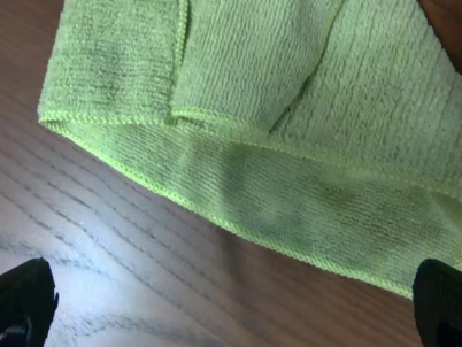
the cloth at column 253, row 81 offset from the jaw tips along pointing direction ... 8 cm
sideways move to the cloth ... right: 1 cm
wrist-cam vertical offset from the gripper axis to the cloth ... up: 4 cm
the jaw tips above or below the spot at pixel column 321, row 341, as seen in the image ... above
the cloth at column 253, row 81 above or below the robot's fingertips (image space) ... above
